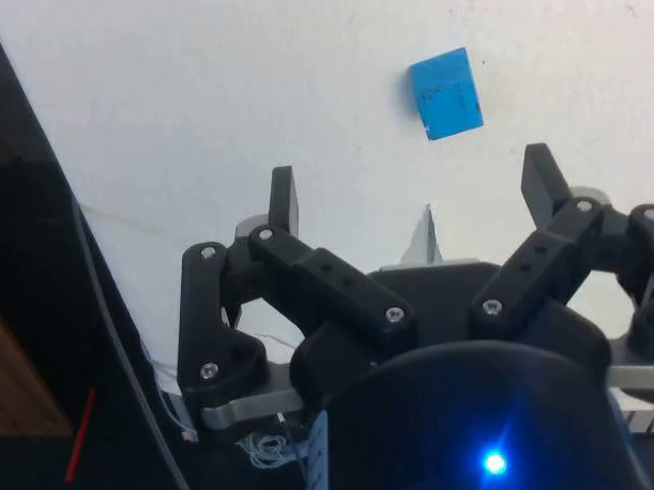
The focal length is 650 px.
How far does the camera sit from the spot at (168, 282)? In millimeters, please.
Roughly 794 mm.

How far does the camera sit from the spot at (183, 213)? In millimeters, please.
Roughly 709 mm.

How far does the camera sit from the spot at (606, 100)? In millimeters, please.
Roughly 601 mm.

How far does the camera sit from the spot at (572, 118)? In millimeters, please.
Roughly 616 mm.

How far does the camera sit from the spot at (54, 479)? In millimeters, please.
Roughly 1131 mm.

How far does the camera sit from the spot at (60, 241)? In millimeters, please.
Roughly 1494 mm.

